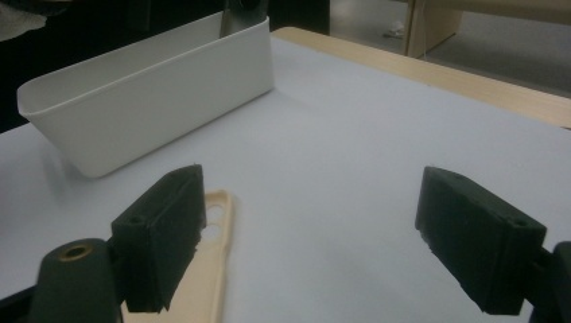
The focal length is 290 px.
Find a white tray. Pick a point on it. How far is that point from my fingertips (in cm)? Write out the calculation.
Where the fingertips would meet: at (308, 178), depth: about 11.2 cm
White tray: at (109, 106), depth: about 29.2 cm
Forward = object depth - fingertip depth = 29.2 - 11.2 = 18.0 cm
Right of the fingertips: about -18.4 cm
Down from the fingertips: about -6.1 cm
Straight-line distance = sqrt(forward^2 + right^2 + down^2) = sqrt(18.0^2 + (-18.4)^2 + (-6.1)^2) = 26.5 cm
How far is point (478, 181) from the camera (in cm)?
25.8
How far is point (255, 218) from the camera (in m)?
0.261
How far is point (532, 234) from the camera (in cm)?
6.2
